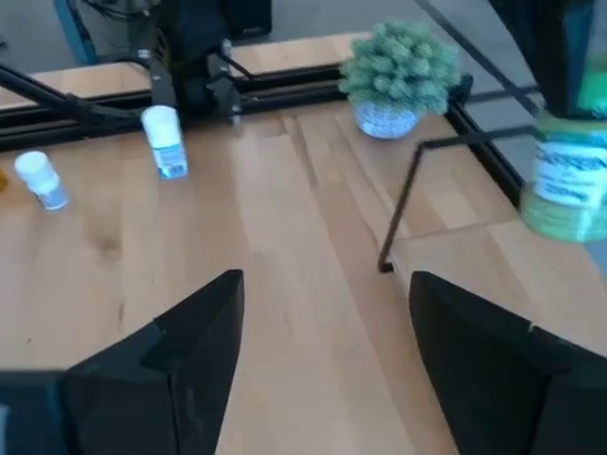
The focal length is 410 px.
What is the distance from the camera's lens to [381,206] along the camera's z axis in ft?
1.68

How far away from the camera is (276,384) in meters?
0.36

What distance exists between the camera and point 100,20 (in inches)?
67.78

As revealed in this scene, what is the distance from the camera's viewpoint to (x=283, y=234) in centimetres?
47.6

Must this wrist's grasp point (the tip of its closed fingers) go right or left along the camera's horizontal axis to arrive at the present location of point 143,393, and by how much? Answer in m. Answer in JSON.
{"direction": "left", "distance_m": 0.026}

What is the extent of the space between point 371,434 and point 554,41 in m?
0.31

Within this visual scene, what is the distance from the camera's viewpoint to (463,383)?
0.08 meters

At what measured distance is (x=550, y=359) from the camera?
0.06 metres

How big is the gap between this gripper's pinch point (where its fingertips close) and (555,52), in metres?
0.19

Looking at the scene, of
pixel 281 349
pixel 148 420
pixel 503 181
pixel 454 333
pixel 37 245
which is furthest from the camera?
pixel 503 181

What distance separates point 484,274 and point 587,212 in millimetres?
160

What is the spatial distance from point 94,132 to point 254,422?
1.472 ft

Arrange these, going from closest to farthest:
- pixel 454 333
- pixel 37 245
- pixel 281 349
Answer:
pixel 454 333, pixel 281 349, pixel 37 245

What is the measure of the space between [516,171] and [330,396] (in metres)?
0.38

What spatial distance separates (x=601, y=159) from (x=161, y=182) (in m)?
0.45

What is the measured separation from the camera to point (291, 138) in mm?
585

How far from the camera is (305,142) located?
0.58 m

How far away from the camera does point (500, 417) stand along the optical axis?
0.07 meters

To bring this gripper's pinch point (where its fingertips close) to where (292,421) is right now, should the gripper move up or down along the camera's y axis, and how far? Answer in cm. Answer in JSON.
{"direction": "down", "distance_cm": 14.7}

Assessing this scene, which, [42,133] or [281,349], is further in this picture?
[42,133]

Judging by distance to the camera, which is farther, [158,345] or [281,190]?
[281,190]

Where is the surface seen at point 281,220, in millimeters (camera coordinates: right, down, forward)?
(-28, -8, 490)

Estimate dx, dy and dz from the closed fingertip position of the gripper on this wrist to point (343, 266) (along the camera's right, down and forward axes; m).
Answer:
(0.038, 0.024, 0.343)

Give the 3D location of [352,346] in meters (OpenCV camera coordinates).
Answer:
(0.046, 0.115, 0.392)

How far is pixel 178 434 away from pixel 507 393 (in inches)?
2.13

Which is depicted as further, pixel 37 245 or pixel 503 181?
pixel 503 181

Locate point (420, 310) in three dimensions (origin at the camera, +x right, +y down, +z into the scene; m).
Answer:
(0.028, 0.020, 0.100)
